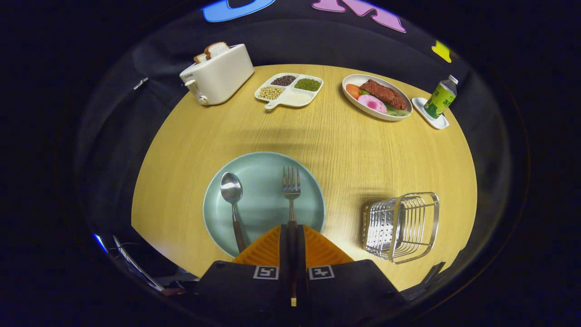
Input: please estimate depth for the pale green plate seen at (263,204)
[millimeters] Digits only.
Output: 232
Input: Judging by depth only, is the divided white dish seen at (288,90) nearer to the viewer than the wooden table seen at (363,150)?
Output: No
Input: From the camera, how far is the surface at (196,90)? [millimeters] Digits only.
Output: 283
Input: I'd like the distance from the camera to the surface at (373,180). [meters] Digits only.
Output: 0.238
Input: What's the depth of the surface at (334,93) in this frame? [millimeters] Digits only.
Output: 335
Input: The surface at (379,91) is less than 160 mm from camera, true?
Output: No
